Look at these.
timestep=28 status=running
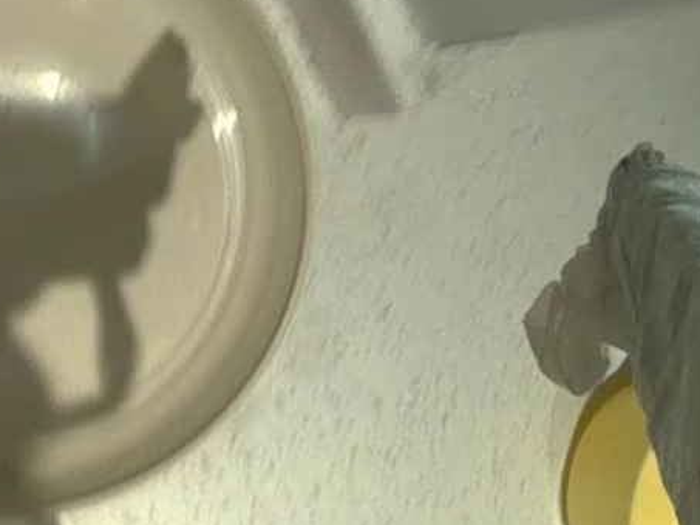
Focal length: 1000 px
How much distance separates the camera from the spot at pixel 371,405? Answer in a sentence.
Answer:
The photo places the spot at pixel 371,405 at a depth of 40.8 cm.
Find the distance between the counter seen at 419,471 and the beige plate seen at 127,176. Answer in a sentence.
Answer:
Measured in 3D, the distance from the counter seen at 419,471 to the beige plate seen at 127,176 is 17.1 cm.
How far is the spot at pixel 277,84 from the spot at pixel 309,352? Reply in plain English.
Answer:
Straight-line distance, the spot at pixel 277,84 to the spot at pixel 309,352: 10.7 cm.
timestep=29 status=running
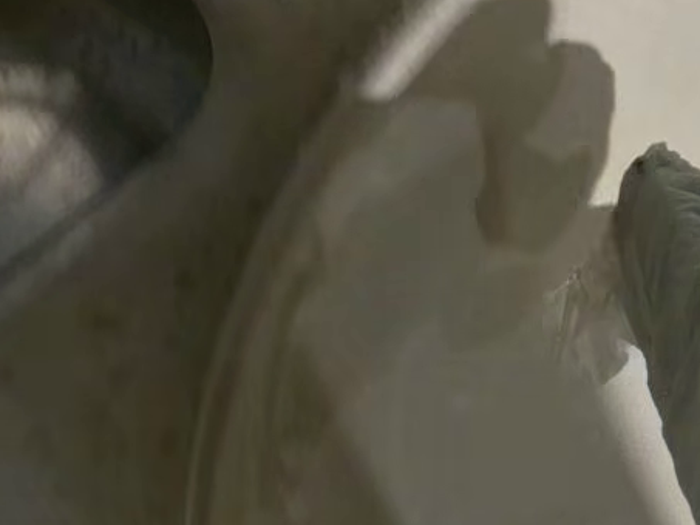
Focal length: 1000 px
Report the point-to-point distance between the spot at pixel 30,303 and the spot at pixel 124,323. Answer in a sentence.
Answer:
The distance of the spot at pixel 30,303 from the spot at pixel 124,323 is about 1.5 cm.
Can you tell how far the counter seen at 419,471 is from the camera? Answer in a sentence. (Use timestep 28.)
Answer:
The counter seen at 419,471 appears at a camera distance of 41.8 cm.
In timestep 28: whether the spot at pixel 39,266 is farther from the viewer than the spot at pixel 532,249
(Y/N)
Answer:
N.
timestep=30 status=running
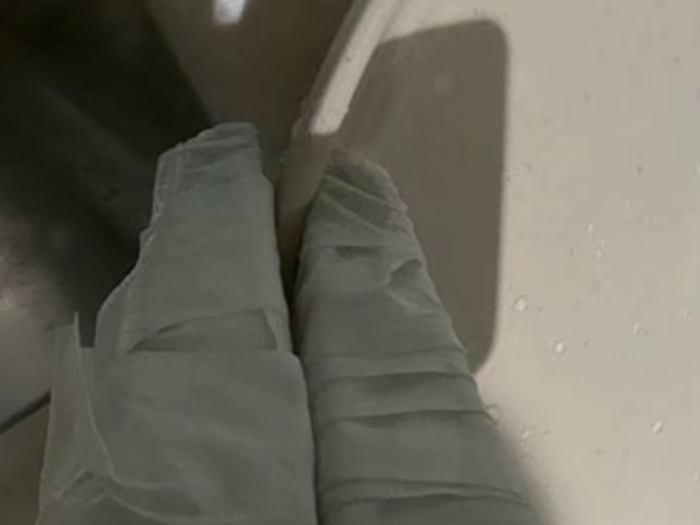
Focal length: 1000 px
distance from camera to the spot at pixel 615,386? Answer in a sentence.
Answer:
In camera coordinates, the spot at pixel 615,386 has a depth of 18.9 cm.
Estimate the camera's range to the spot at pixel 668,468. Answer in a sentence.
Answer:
The distance between the camera and the spot at pixel 668,468 comes out to 19.9 cm.
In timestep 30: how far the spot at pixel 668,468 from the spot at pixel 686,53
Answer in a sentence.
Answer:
From the spot at pixel 668,468 to the spot at pixel 686,53 it is 7.7 cm.
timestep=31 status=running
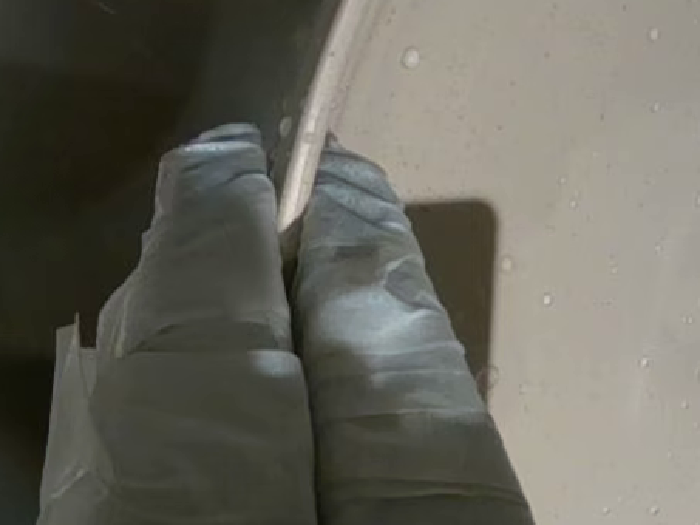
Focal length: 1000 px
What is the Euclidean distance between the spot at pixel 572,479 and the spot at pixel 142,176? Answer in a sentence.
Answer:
The real-world distance between the spot at pixel 572,479 and the spot at pixel 142,176 is approximately 24.1 cm.
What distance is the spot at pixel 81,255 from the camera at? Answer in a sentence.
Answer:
The range from the camera to the spot at pixel 81,255 is 37.3 cm.
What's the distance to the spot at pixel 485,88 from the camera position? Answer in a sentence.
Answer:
The spot at pixel 485,88 sits 15.8 cm from the camera.
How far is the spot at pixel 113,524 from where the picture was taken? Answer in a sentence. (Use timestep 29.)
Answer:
Relative to the camera, the spot at pixel 113,524 sits at a depth of 16.3 cm.
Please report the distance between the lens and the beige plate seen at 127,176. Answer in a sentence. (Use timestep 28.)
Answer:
The camera sees the beige plate seen at 127,176 at a depth of 34.9 cm.
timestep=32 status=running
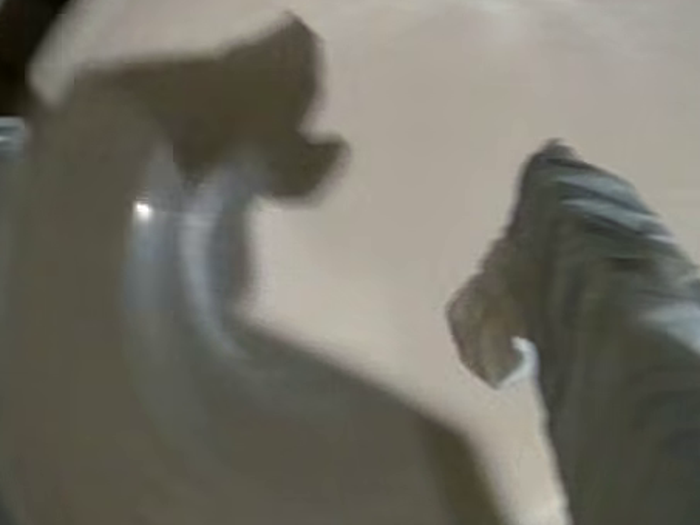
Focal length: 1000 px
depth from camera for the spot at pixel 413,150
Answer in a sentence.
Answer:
The spot at pixel 413,150 lies at roughly 21.6 cm from the camera.
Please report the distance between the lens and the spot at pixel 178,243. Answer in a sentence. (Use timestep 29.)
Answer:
Seen from the camera, the spot at pixel 178,243 lies at a depth of 15.1 cm.
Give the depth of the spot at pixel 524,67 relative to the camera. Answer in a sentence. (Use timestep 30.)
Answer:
In camera coordinates, the spot at pixel 524,67 has a depth of 16.7 cm.
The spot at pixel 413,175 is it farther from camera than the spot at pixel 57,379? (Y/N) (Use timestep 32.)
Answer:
Y.
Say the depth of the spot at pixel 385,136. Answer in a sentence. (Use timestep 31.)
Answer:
The distance from the camera to the spot at pixel 385,136 is 14.9 cm.
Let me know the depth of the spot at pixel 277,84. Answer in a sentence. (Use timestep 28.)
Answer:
From where the picture was taken, the spot at pixel 277,84 is about 35.5 cm away.
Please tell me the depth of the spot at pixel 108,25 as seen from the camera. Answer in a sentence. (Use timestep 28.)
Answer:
In camera coordinates, the spot at pixel 108,25 has a depth of 34.1 cm.
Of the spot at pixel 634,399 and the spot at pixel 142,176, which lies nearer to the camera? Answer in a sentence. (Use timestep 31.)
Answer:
Measured from the camera, the closer of the spot at pixel 634,399 and the spot at pixel 142,176 is the spot at pixel 634,399.
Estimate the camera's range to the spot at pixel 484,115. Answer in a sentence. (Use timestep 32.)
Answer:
Looking through the camera, the spot at pixel 484,115 is about 21.9 cm away.
